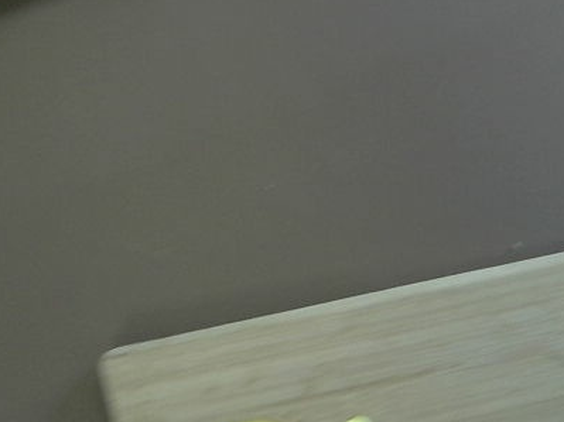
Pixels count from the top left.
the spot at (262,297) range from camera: 31.6 cm
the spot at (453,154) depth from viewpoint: 32.3 cm
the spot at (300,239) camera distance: 31.8 cm
